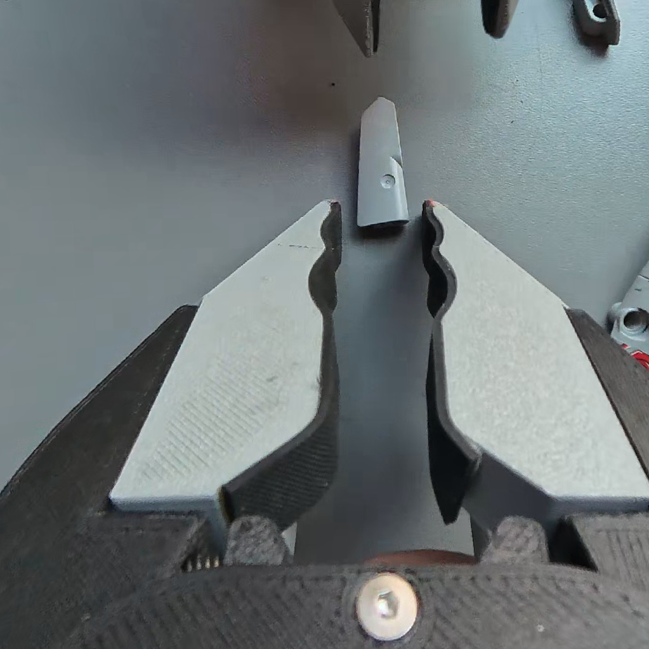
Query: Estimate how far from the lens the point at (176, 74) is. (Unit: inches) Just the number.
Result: 6.4
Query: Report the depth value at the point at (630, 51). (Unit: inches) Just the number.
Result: 5.5
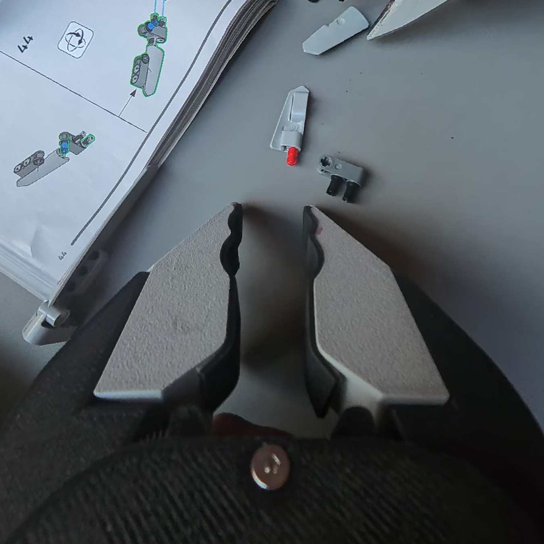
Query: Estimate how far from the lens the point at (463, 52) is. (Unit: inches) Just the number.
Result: 6.4
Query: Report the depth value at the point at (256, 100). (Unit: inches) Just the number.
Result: 6.3
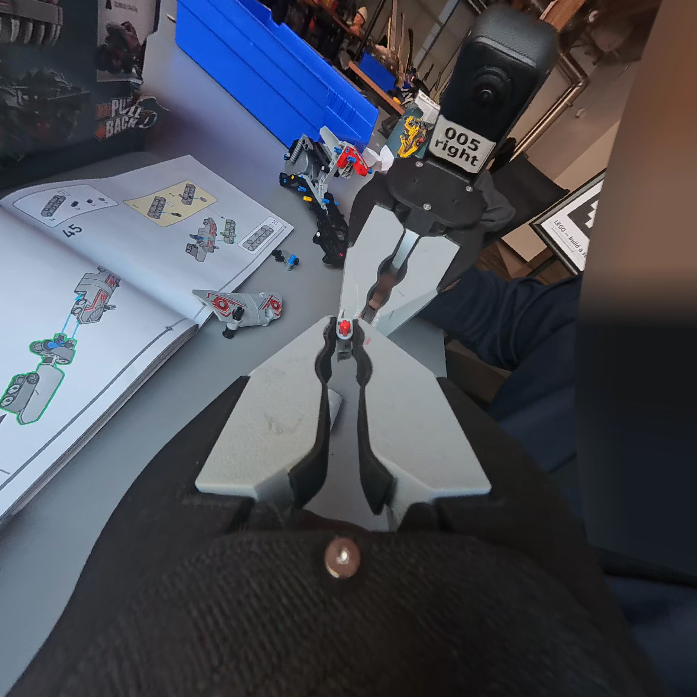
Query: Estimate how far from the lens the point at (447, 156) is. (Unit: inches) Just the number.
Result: 8.3
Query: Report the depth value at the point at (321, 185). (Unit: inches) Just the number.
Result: 14.3
